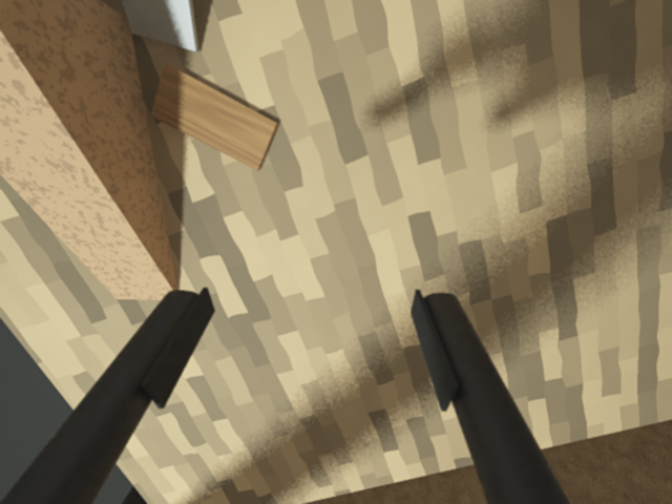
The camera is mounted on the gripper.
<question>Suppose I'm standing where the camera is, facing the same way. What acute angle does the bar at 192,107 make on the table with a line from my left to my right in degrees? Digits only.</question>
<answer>27</answer>
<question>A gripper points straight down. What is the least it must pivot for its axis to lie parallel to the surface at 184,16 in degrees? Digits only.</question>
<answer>60</answer>
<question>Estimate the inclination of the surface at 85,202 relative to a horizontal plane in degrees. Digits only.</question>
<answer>27</answer>
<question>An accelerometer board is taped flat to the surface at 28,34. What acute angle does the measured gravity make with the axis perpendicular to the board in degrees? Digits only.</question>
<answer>90</answer>
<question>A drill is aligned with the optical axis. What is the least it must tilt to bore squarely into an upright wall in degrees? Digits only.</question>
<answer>73</answer>
